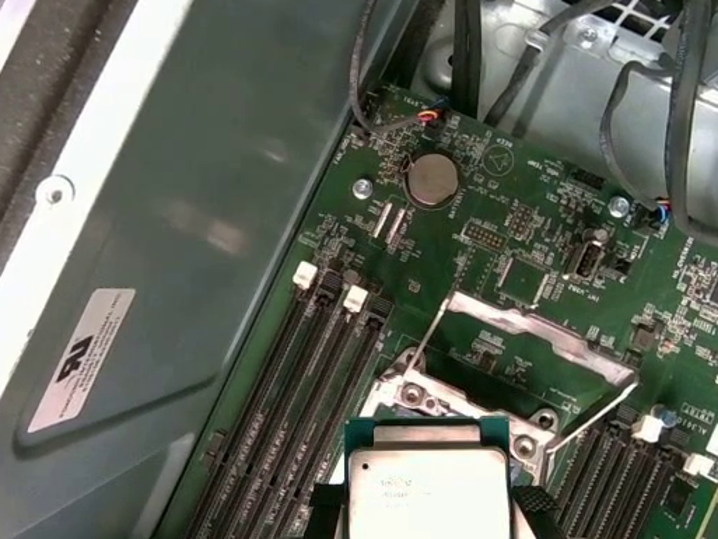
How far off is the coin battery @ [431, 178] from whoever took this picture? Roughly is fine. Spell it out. Twenty-one centimetres
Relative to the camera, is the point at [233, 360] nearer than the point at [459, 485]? No
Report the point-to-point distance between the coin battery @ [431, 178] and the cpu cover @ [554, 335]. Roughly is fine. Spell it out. Eight centimetres
